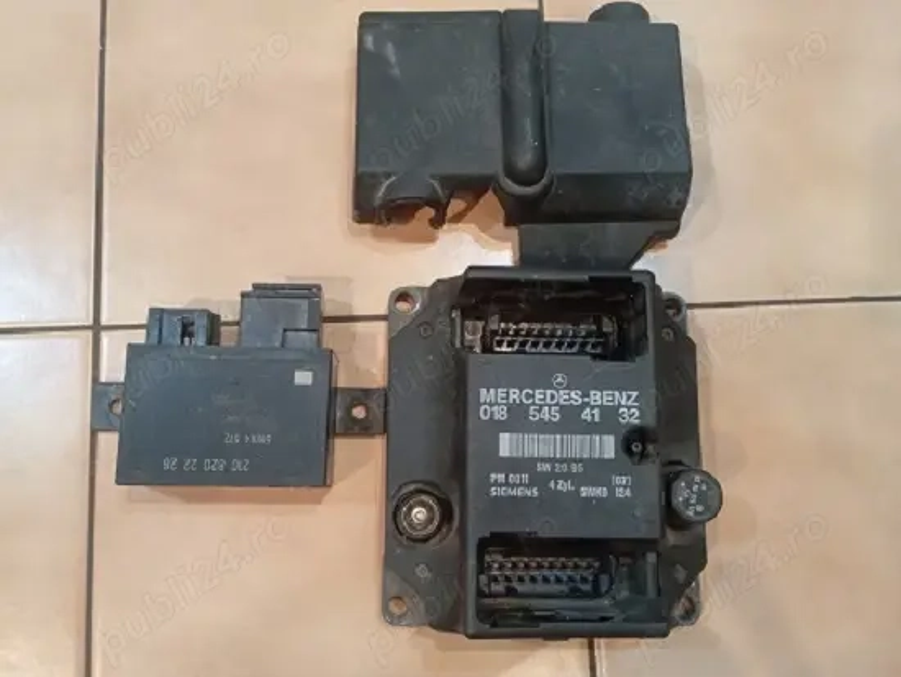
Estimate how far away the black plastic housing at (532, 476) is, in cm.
31.9
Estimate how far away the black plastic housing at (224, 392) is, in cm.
32.1
